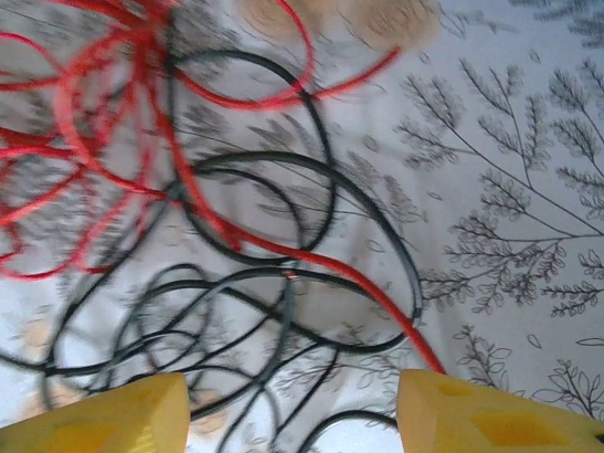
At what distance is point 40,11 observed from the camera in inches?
6.99

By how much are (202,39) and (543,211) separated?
14.1 cm

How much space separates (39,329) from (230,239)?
86 mm

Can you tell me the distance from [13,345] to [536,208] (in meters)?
0.20

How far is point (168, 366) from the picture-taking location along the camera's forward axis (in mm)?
158

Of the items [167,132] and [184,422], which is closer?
[184,422]

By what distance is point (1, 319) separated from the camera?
168 millimetres

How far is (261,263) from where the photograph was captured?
156 millimetres

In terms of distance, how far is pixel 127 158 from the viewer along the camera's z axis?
167mm

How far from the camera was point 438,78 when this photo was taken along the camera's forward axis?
15.6 centimetres

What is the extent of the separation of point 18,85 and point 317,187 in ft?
0.44

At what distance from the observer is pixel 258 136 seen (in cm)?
16.2

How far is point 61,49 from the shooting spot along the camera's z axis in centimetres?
17.5

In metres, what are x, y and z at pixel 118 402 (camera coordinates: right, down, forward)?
(-0.033, 0.031, 0.075)

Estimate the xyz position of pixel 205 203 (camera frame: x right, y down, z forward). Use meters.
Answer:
(-0.036, -0.008, 0.159)

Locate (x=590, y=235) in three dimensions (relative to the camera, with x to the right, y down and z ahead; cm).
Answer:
(9.7, 0.3, 14.6)

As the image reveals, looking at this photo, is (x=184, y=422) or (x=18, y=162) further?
(x=18, y=162)

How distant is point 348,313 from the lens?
0.502 feet

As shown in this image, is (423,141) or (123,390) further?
(423,141)

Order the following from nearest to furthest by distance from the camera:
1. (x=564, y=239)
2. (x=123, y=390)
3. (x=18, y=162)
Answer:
(x=123, y=390)
(x=564, y=239)
(x=18, y=162)

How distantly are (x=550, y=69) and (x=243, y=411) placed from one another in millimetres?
163

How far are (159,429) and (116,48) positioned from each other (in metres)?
0.15

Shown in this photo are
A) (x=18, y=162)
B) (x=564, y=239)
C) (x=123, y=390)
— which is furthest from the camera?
(x=18, y=162)
